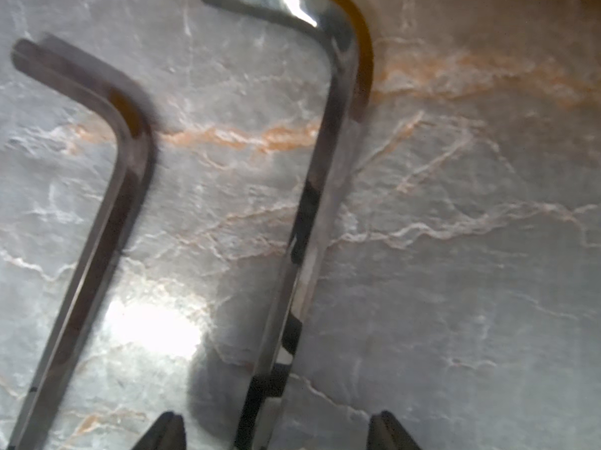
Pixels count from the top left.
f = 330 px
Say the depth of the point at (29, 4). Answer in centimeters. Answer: Its depth is about 8.6cm.
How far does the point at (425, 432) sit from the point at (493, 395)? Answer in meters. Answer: Somewhere around 0.022m.
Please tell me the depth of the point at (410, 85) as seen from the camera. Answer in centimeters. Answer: Somewhere near 9.2cm.
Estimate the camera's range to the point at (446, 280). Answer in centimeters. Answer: It's roughly 9.6cm from the lens.
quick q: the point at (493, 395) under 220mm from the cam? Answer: yes
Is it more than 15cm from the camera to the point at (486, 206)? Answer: no
